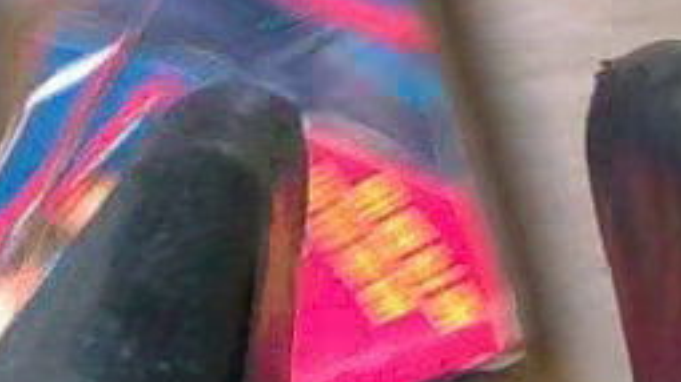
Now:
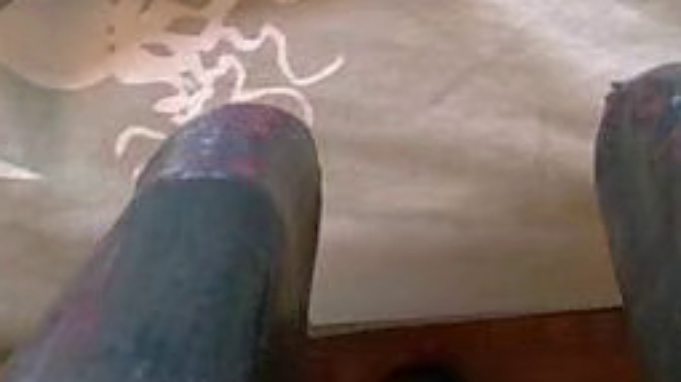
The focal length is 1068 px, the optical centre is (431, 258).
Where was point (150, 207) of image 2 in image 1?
on the gripper
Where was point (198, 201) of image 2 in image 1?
on the gripper
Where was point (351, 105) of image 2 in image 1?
out of view
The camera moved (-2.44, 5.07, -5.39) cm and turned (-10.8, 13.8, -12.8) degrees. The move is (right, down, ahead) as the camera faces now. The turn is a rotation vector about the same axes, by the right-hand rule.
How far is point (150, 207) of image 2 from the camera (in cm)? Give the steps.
In image 1: it moves with the camera, so can't triangulate
Depth by eye ≈ 7.0 cm
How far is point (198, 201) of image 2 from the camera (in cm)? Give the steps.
In image 1: it moves with the camera, so can't triangulate
Depth by eye ≈ 7.0 cm
